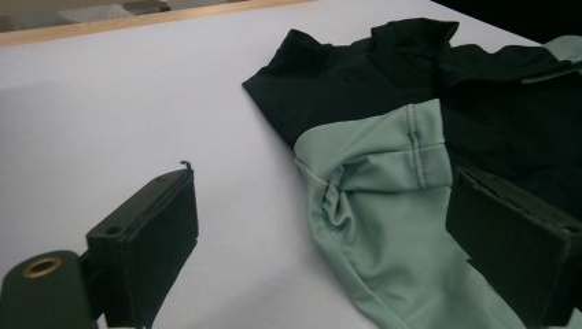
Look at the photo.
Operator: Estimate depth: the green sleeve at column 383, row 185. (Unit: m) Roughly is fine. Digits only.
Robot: 0.15
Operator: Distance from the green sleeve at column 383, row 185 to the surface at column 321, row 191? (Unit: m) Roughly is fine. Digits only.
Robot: 0.03
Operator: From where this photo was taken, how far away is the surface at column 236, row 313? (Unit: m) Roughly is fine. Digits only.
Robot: 0.14
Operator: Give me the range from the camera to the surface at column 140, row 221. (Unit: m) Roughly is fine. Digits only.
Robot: 0.07
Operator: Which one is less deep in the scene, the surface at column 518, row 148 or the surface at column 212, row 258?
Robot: surface at column 212, row 258
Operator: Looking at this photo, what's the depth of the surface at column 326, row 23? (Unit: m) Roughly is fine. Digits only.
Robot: 0.38
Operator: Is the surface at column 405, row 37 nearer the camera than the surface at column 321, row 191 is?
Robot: no
